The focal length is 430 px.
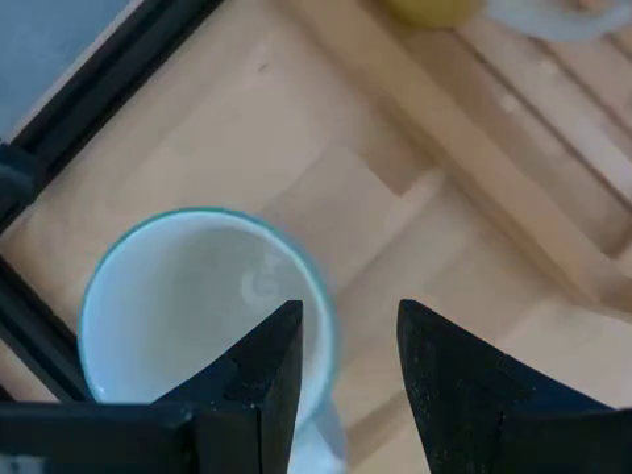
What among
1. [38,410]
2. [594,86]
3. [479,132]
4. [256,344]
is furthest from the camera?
[594,86]

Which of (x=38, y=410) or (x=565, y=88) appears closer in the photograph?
(x=38, y=410)

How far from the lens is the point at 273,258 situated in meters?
0.231

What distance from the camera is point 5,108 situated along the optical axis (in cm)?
24.2

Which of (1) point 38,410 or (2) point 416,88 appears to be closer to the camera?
(1) point 38,410

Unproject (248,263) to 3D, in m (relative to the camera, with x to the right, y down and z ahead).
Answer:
(-0.037, 0.015, 0.232)

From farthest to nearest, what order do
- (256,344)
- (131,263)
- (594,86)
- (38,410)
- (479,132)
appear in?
(594,86) > (479,132) > (131,263) > (256,344) > (38,410)

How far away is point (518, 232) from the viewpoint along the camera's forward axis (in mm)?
224

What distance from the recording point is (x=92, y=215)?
0.800 ft

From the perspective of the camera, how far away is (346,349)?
0.242 meters

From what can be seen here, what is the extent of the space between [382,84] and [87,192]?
0.582 feet

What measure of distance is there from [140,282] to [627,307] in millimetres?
219

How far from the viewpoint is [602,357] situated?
0.777 ft

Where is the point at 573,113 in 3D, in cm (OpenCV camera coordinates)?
(13.8, -6.6, 22.9)

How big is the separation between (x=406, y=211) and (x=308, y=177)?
0.057 meters

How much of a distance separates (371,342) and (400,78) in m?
0.145

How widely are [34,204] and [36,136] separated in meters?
0.040

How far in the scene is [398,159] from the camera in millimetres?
237

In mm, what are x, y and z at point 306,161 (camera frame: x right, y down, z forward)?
(-6, -42, 239)

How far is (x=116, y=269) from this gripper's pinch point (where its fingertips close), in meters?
0.089

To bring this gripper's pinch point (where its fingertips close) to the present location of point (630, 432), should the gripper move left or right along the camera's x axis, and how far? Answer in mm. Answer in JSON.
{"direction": "right", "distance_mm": 20}

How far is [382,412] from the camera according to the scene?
24.3 centimetres

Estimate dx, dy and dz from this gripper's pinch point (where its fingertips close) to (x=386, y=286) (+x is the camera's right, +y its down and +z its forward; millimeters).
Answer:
(31, 7, 131)

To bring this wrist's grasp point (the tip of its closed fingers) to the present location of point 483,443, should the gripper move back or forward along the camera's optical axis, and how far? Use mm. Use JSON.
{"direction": "back", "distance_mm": 45}

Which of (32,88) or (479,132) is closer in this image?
(479,132)

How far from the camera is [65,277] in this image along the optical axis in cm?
24.6

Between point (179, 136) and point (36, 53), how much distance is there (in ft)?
0.317
